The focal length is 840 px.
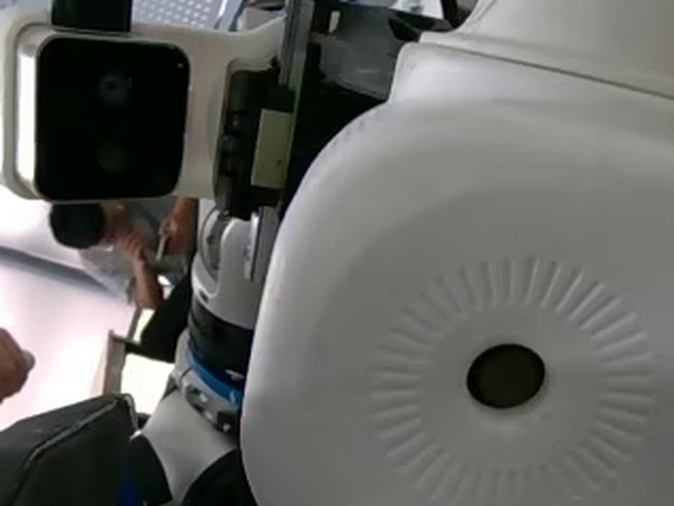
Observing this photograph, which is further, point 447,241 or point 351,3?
point 351,3

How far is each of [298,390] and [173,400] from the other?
0.31m

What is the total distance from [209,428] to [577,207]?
0.32 m

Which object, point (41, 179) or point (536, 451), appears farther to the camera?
point (41, 179)

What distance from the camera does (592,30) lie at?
0.290ft

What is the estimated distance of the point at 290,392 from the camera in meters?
0.09

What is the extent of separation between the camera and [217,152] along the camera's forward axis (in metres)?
0.24

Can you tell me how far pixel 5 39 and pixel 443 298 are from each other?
16.8cm

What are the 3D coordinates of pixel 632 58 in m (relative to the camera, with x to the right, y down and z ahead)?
(0.031, -0.020, 0.088)

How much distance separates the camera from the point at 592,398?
0.279ft

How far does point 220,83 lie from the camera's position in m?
0.24

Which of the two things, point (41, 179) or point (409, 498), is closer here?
point (409, 498)

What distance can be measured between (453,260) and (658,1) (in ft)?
0.12

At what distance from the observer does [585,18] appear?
0.09m

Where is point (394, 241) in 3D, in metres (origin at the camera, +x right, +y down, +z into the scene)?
(0.006, -0.001, 0.083)

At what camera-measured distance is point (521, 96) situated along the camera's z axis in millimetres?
84

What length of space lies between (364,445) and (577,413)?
23mm

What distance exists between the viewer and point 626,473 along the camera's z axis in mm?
89

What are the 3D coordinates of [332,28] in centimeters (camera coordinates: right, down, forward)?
(-0.1, -5.8, 22.3)

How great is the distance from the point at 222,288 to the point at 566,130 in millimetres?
256

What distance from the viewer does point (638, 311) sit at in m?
0.08
